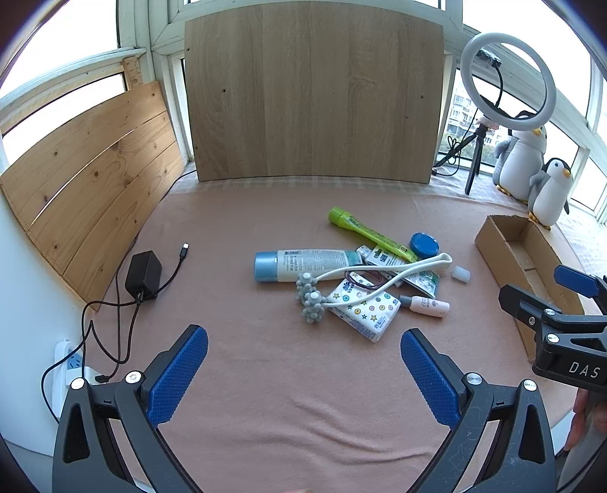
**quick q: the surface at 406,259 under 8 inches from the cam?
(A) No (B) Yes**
A

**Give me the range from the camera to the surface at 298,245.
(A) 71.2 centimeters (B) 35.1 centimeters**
B

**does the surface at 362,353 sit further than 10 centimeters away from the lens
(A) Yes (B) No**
A

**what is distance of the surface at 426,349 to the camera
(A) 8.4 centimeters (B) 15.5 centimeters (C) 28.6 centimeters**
A

